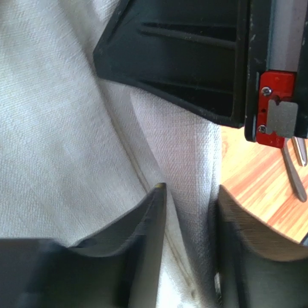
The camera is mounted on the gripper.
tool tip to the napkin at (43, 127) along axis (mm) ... 10
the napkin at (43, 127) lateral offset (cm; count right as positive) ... -6.8
